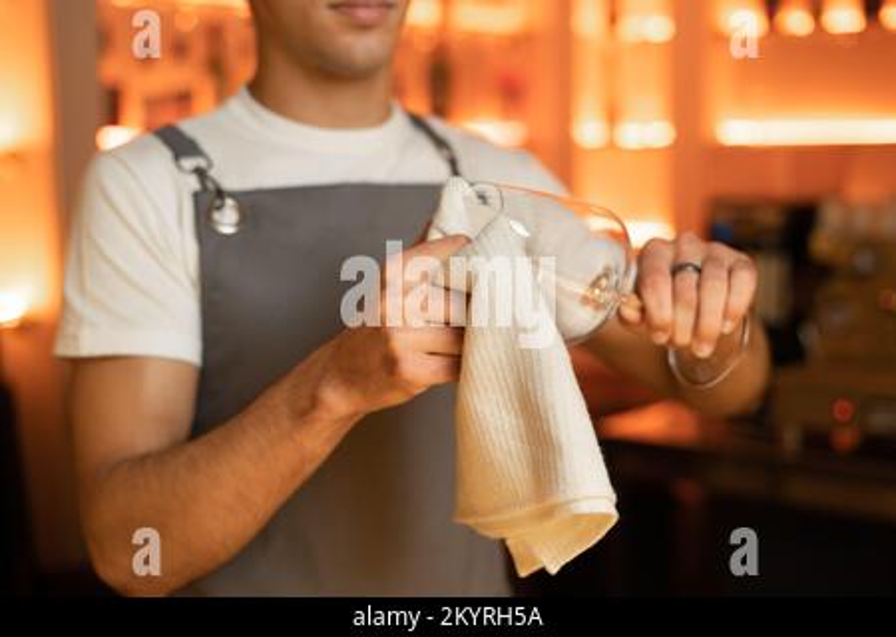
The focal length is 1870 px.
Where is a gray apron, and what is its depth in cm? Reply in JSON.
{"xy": [277, 331], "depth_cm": 167.5}
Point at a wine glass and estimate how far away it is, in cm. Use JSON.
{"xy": [594, 271], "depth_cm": 141.7}
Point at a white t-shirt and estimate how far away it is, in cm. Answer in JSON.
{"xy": [160, 213], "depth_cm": 162.8}
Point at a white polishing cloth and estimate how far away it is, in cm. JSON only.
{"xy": [526, 393], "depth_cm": 135.6}
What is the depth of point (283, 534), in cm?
168.4
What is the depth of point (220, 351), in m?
1.66
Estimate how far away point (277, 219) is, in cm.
168.1
